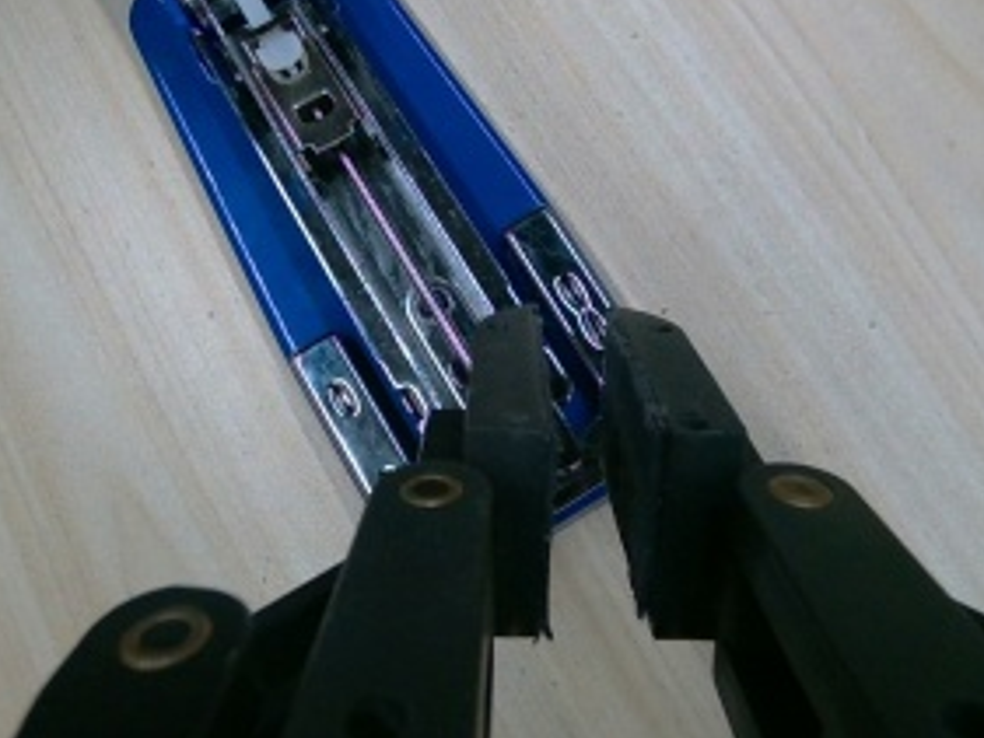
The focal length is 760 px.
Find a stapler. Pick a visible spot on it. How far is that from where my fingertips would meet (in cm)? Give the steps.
Where the fingertips would meet: at (566, 369), depth ≈ 11.2 cm
Stapler: at (397, 232), depth ≈ 12.7 cm
Forward = object depth - fingertip depth = 12.7 - 11.2 = 1.5 cm
Right of the fingertips ≈ -2.7 cm
Down from the fingertips ≈ -2.2 cm
Total distance = √(forward² + right² + down²) = √(1.5² + (-2.7)² + (-2.2)²) = 3.8 cm
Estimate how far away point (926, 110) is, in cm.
15.3
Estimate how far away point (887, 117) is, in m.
0.153
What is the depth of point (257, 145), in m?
0.133
